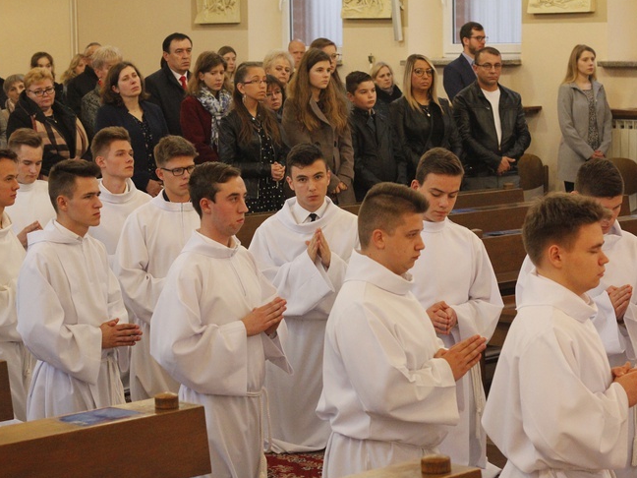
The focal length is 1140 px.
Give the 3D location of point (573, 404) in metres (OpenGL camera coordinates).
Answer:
(0.80, -0.52, -3.59)

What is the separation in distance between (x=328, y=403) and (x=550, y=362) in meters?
0.90

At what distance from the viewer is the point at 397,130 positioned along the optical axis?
9.04m

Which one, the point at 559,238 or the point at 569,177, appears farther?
the point at 569,177

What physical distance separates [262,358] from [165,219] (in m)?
1.70

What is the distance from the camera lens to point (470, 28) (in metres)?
10.9

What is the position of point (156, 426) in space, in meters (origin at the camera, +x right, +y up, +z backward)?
(-0.52, -0.60, -3.68)

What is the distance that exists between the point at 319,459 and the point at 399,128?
11.9 feet

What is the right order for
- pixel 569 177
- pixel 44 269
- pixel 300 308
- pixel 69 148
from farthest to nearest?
1. pixel 569 177
2. pixel 69 148
3. pixel 300 308
4. pixel 44 269

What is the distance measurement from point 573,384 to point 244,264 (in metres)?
1.87

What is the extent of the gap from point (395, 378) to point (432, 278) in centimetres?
165

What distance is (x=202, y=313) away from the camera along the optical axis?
4859 millimetres

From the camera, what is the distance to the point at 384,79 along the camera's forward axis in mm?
10020

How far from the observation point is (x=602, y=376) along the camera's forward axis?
3741 mm

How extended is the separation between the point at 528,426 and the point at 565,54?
8.33 metres

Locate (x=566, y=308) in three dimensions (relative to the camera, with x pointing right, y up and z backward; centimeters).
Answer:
(81, -23, -372)

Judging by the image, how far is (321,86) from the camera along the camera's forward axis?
806 cm

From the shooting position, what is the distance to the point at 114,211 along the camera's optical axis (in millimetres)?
6996

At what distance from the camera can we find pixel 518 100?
10021 millimetres

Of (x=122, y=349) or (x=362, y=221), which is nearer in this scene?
(x=362, y=221)

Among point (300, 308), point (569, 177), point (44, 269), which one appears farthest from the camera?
point (569, 177)

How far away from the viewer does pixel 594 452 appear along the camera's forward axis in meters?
3.60

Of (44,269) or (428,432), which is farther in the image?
(44,269)
